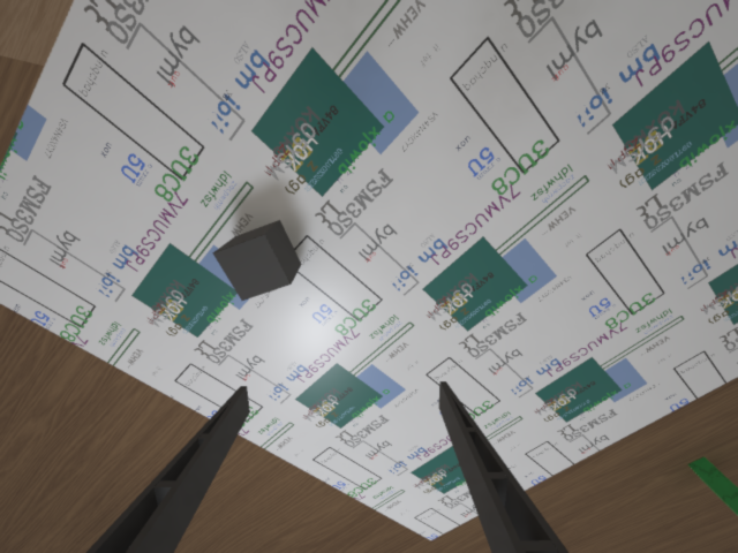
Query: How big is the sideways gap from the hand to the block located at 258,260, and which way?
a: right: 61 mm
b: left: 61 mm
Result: b: left: 61 mm
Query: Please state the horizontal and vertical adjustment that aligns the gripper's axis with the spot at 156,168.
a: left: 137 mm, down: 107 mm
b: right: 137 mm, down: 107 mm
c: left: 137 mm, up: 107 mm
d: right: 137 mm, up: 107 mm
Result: c: left: 137 mm, up: 107 mm
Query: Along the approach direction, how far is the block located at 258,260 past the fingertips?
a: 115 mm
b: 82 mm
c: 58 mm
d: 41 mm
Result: b: 82 mm
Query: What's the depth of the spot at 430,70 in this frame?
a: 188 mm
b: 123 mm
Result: a: 188 mm
